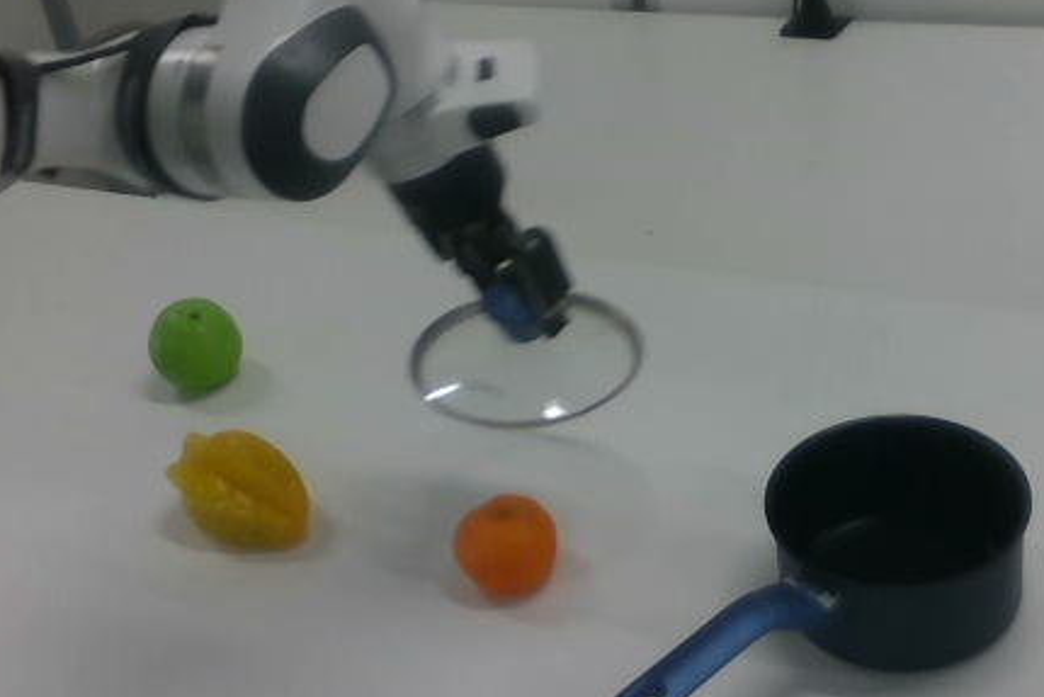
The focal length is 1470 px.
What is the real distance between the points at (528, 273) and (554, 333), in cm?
8.6
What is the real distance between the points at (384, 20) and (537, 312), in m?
0.253
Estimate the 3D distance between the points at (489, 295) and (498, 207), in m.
0.127
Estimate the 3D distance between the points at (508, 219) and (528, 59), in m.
0.111
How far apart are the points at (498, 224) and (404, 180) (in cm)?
7.0
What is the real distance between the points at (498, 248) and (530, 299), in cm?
4.7
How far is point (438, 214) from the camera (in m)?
0.939
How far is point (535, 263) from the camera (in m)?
0.952
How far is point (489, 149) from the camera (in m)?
0.945
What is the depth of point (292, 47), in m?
0.786
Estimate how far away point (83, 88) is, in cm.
81.4
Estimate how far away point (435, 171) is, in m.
0.925
